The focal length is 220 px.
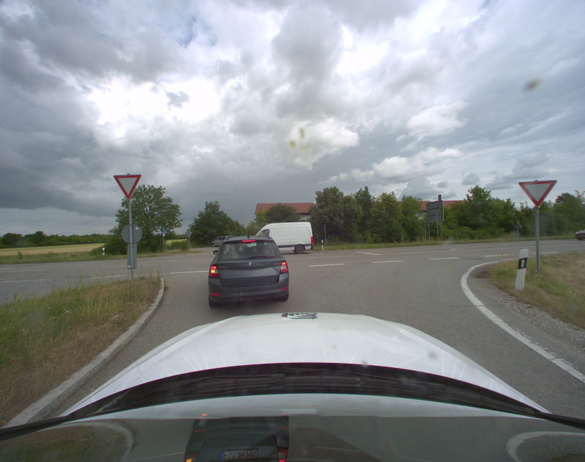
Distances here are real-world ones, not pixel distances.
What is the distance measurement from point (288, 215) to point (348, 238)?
10310 millimetres

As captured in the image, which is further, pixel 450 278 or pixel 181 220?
pixel 181 220

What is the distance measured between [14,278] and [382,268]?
15696 millimetres

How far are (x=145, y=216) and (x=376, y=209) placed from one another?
30.2m

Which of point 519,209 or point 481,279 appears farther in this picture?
point 519,209

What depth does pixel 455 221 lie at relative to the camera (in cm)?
3408

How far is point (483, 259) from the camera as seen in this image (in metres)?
10.2

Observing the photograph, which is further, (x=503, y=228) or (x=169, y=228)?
(x=503, y=228)

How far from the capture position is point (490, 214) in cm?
3246

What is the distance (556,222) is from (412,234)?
23.5 m

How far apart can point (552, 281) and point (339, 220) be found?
77.5 ft

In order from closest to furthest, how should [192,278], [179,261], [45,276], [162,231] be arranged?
[192,278]
[45,276]
[179,261]
[162,231]

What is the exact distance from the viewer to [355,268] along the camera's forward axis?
8.77 m

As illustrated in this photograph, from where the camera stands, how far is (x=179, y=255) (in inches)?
919

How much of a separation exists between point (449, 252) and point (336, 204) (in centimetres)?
1817

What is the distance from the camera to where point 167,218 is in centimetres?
2739

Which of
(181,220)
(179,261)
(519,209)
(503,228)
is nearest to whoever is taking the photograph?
(179,261)

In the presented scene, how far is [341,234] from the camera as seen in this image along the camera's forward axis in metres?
32.0

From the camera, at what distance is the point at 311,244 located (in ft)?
59.2

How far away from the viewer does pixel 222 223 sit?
42.9 m

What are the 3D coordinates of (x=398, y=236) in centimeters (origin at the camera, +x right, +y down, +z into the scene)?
(1381, 95, 2980)

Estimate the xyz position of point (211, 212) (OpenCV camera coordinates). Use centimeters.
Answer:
(-1700, -342, 4356)

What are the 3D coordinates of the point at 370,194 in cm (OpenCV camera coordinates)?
(1347, -633, 3976)
